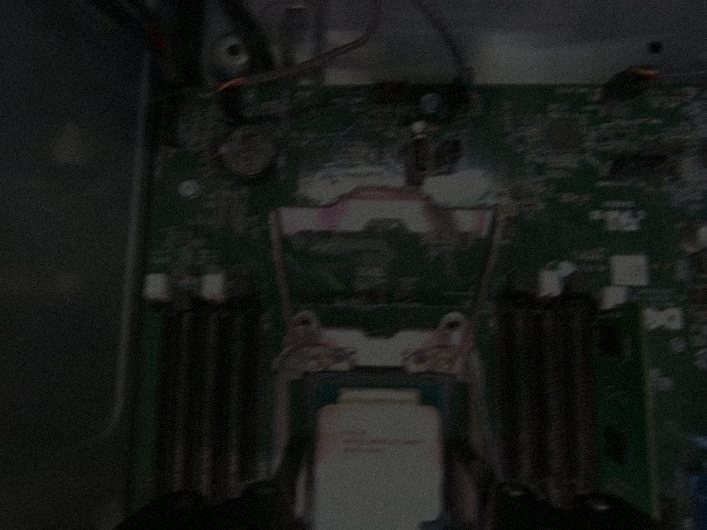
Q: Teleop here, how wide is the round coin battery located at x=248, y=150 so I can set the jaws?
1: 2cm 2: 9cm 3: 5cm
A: 1
